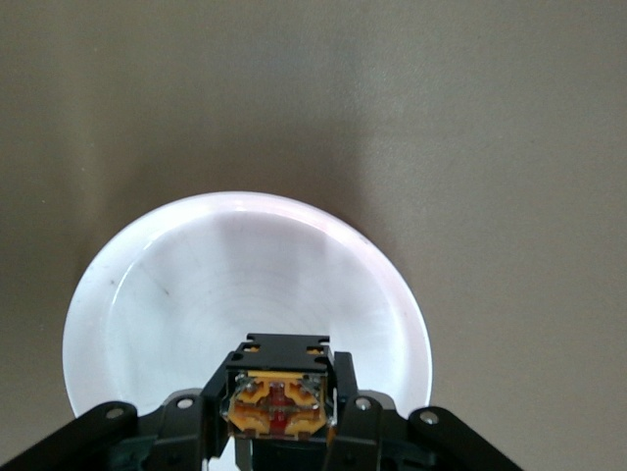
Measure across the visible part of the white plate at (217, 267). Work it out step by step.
True size: about 17.0 cm
Edges: (71, 303), (416, 304)
Size in pixels = sqrt((416 - 71)^2 + (304 - 303)^2) = 345 px
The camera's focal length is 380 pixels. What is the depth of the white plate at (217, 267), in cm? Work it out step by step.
Distance from the camera = focal length * true size / size in pixels = 380 * 17.0 / 345 = 18.7 cm
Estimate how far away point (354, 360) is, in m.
0.20
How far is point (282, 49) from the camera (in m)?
0.18
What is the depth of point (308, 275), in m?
0.19
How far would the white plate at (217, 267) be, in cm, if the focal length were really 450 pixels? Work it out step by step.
Distance from the camera = focal length * true size / size in pixels = 450 * 17.0 / 345 = 22.2 cm
